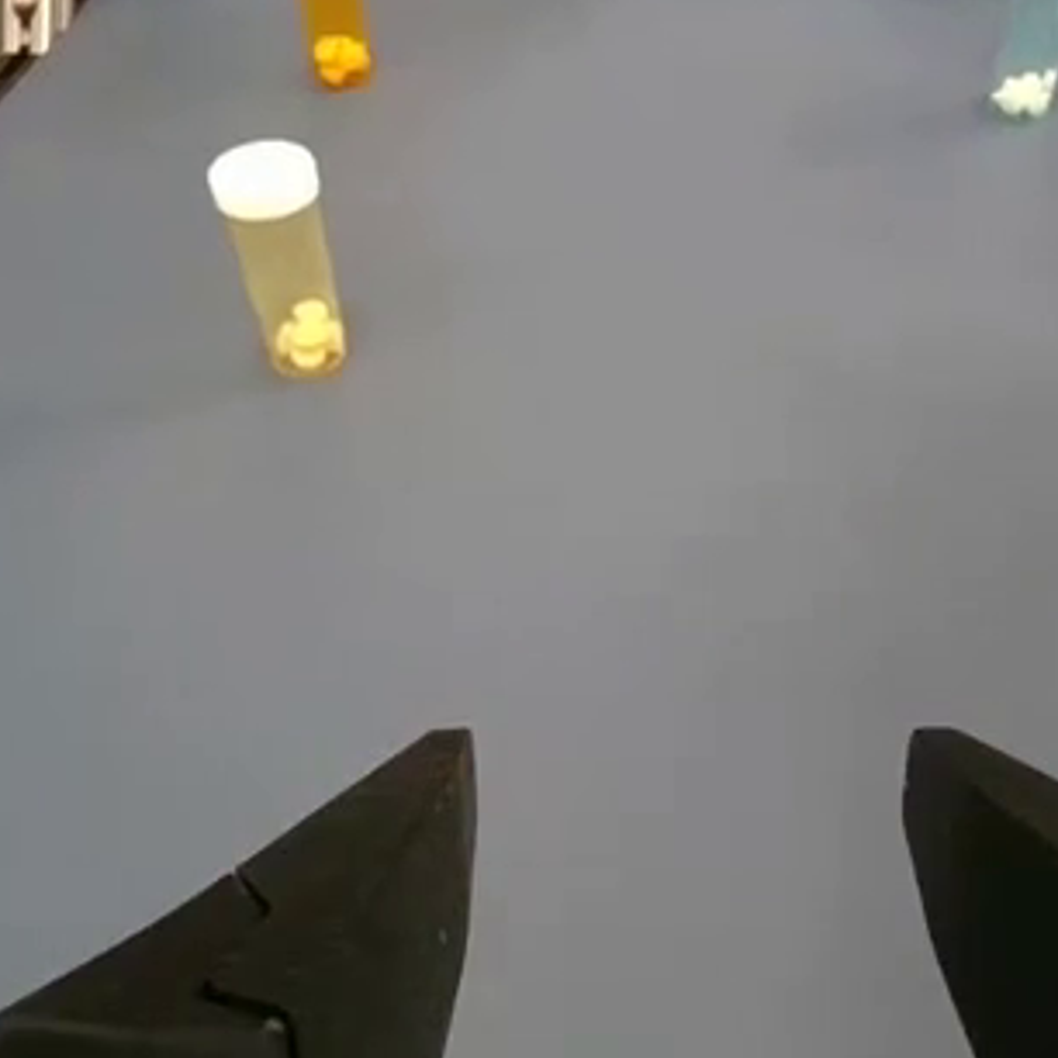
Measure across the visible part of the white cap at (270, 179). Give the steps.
Physical span ≈ 2.7 cm
Edges: (209, 179), (316, 179)
Apparent span = 316 - 209 = 107 px
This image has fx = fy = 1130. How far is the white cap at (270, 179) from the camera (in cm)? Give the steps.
Depth = focal length * physical span / apparent span = 1130 * 2.7 / 107 = 28.5 cm
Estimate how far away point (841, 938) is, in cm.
22.0
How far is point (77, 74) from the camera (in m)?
0.445
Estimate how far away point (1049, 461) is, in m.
0.303
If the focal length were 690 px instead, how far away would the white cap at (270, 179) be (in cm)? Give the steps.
Depth = focal length * physical span / apparent span = 690 * 2.7 / 107 = 17.4 cm
